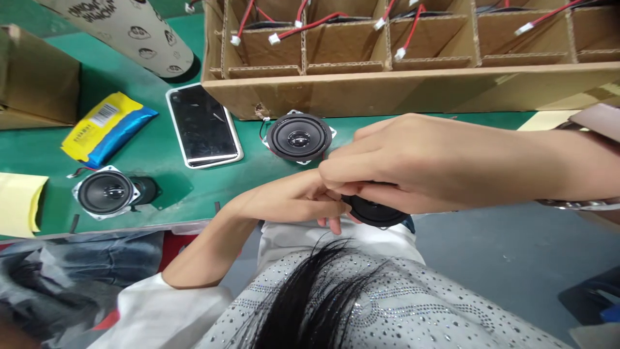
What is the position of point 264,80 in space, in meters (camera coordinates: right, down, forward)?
(-0.039, -0.108, 0.130)

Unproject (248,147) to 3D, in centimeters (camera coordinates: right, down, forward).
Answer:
(-8.1, -4.8, 20.2)

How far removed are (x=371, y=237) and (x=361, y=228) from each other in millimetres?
24

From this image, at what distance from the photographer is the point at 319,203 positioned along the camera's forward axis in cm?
12.6

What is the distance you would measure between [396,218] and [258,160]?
0.183 meters

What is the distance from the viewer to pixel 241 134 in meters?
0.203

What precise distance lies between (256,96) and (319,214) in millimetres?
159

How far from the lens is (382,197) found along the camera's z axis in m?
0.101

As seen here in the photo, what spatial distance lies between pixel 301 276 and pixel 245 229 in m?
0.104

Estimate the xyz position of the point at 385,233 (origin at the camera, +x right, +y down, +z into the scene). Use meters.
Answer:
(0.144, 0.146, 0.283)

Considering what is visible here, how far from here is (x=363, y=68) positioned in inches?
5.13

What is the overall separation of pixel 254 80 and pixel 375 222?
206 millimetres

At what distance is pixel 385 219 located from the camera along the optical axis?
15.1 centimetres

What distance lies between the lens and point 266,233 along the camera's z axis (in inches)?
12.69

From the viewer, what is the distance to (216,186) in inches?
7.84

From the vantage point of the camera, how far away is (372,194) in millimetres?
106

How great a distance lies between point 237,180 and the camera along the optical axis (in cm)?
19.9

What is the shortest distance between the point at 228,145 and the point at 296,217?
14.9 centimetres
